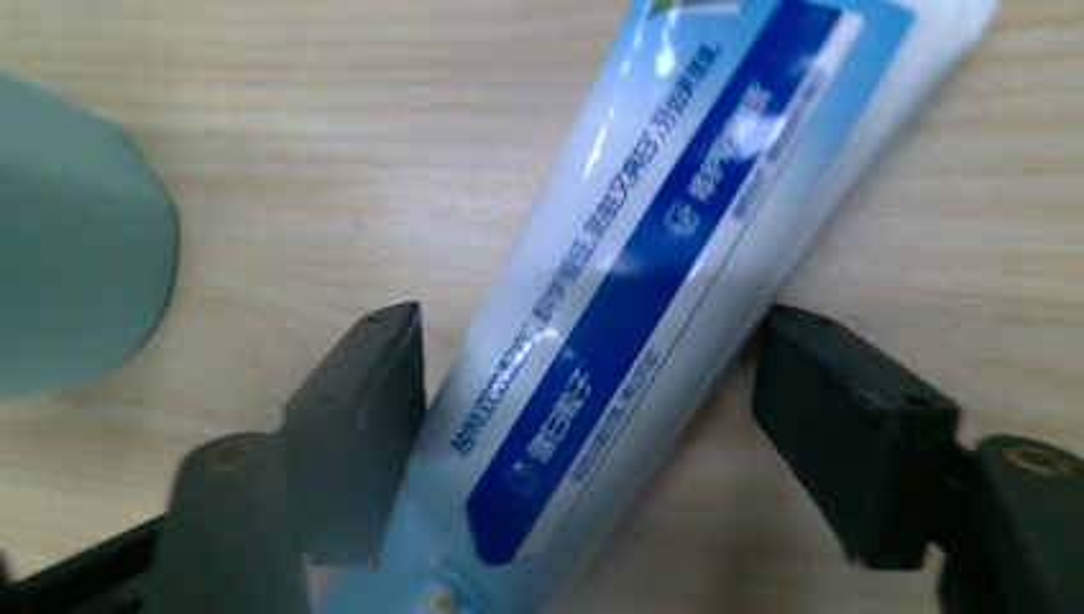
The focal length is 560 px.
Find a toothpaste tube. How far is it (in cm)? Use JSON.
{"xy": [758, 93], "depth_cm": 8.8}
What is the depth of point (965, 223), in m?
0.099
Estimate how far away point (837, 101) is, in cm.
8.8
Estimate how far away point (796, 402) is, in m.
0.079
